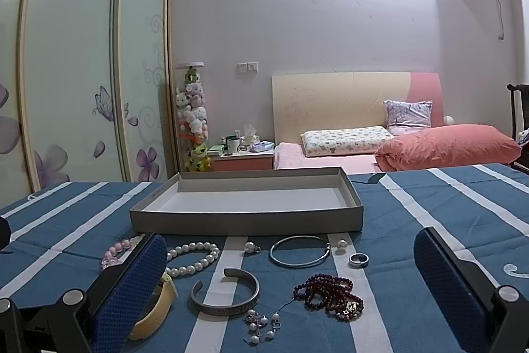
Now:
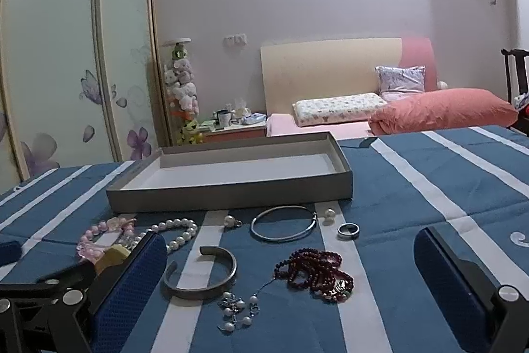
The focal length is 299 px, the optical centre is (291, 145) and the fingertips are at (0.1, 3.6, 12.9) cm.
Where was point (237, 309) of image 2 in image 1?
[261, 324]
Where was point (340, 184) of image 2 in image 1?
[351, 218]
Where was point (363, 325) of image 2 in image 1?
[372, 340]
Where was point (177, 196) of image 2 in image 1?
[197, 221]
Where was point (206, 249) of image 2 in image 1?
[229, 271]
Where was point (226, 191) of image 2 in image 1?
[244, 219]
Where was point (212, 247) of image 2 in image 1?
[235, 270]
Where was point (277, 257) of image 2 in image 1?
[295, 280]
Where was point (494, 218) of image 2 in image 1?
[490, 252]
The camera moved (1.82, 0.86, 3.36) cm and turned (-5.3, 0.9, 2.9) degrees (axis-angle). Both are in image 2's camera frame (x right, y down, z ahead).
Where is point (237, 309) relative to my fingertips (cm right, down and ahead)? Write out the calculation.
Same point in image 1: (261, 324)
Lens distortion: too large to triangulate
Estimated depth ≈ 19.4 cm
Right of the camera ≈ -4.0 cm
Down from the camera ≈ 12.0 cm
From the fingertips = (right, down, depth) − fingertips = (-4.0, 12.0, 19.4) − (0.1, 3.6, 12.9) = (-4.1, 8.4, 6.5) cm
Between the fingers? no
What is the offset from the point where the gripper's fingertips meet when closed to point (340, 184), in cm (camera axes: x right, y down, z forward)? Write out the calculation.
Same point in image 1: (351, 218)
Lens distortion: small
Corrected for the turn = (351, 218) rotated by (5.3, -0.9, -2.9) degrees = (348, 186)
Shift in x = 348 − 340 = 8 px, too small to triangulate
Estimated depth ≈ 34.3 cm
Right of the camera ≈ 5.8 cm
Down from the camera ≈ 4.5 cm
From the fingertips = (right, down, depth) − fingertips = (5.8, 4.5, 34.3) − (0.1, 3.6, 12.9) = (5.7, 0.9, 21.4) cm
Between the fingers? no
